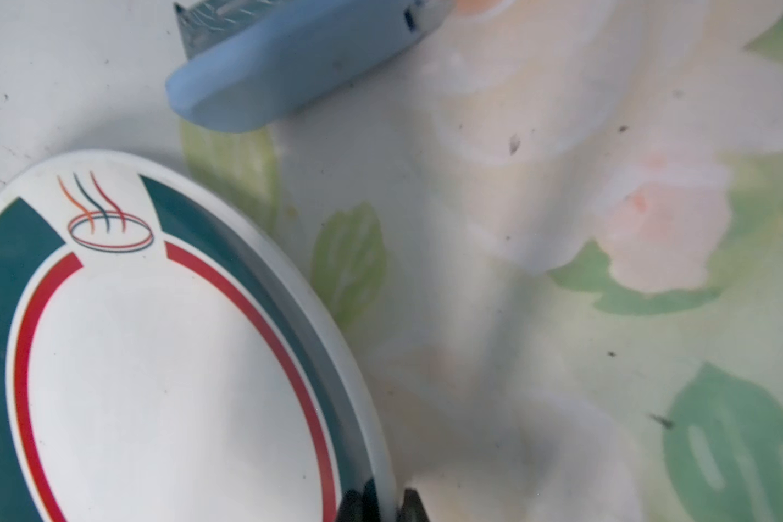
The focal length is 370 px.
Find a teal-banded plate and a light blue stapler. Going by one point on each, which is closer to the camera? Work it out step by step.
Teal-banded plate: pixel (167, 412), depth ≈ 12.8 cm
Light blue stapler: pixel (307, 16), depth ≈ 6.9 cm
Comparison: 6.9 < 12.8
Answer: light blue stapler
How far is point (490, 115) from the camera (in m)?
0.082
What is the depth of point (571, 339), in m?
0.084
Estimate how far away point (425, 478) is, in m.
0.103
